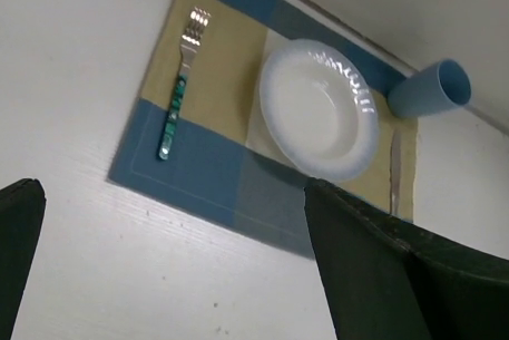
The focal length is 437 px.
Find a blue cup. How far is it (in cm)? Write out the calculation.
Position in the image: (432, 89)
Edge pixels: (421, 70), (436, 113)
Span in the image = √((436 - 421)² + (113 - 70)²) = 46 px
Physical span ≈ 6.8 cm
Depth = focal length × physical span / span in the image = 437 × 6.8 / 46 = 64.6 cm
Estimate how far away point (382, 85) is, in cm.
72.7
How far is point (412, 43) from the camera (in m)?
0.757
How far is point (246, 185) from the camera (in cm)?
55.9
